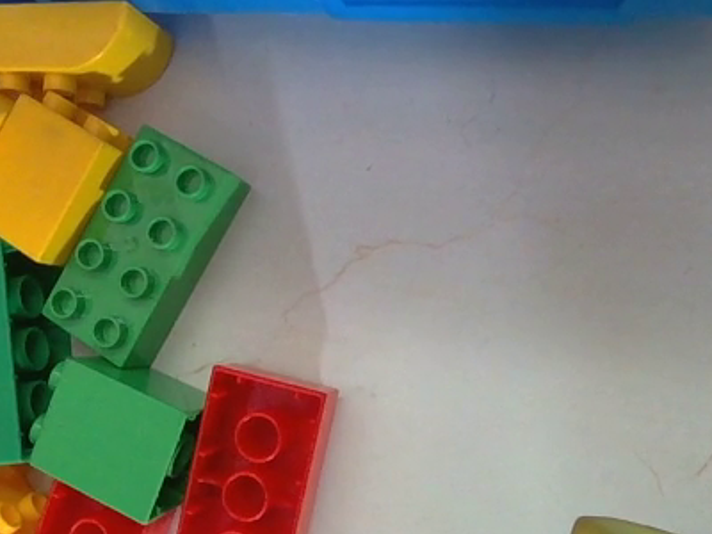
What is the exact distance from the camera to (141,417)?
6.88 inches

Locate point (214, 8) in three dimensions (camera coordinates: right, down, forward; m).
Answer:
(-0.038, -0.069, 0.187)

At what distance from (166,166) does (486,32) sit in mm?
97

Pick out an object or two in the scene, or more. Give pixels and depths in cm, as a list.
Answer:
- red brick [246, 495]: 18.1 cm

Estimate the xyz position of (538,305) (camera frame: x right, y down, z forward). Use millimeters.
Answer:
(48, 10, 193)

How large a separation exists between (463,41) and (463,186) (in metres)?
0.041

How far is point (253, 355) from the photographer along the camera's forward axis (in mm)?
204

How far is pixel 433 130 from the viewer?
0.202 meters

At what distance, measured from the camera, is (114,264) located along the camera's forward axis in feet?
0.632

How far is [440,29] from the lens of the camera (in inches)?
8.07

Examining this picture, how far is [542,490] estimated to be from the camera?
188 millimetres

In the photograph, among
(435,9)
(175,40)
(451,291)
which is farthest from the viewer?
(175,40)

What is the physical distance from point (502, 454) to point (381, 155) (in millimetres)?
89

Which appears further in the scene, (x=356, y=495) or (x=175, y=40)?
(x=175, y=40)

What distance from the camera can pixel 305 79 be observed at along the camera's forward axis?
210 millimetres

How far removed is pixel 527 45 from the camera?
0.201 meters

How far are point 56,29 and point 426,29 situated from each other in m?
0.104
